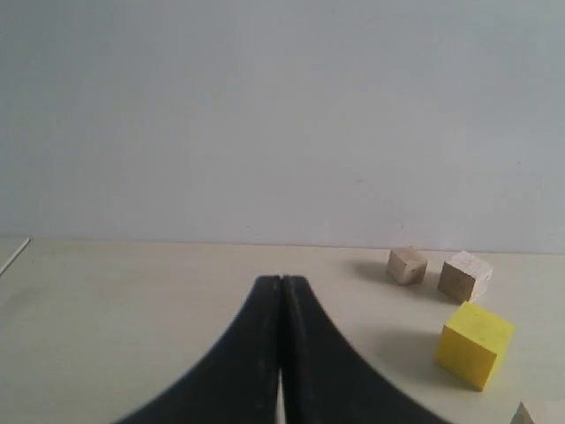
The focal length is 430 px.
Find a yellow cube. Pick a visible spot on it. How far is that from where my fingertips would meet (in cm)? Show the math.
Where the fingertips would meet: pixel (286, 308), depth ≈ 12.0 cm
Yellow cube: pixel (475, 336), depth ≈ 48.6 cm
Ahead = object depth - fingertip depth = 48.6 - 12.0 = 36.6 cm
Right of the fingertips ≈ 21.4 cm
Down from the fingertips ≈ 12.7 cm
Straight-line distance = √(ahead² + right² + down²) = √(36.6² + 21.4² + 12.7²) = 44.3 cm
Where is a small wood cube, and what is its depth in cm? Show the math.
Location: (407, 262)
Opposite edges: (387, 266), (425, 266)
Apparent span = 425 - 387 = 38 px
Actual span ≈ 5.5 cm
Depth = focal length · actual span / apparent span = 430 · 5.5 / 38 = 62.2 cm
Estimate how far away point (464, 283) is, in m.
0.610
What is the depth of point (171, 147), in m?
0.639
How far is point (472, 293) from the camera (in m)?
0.610
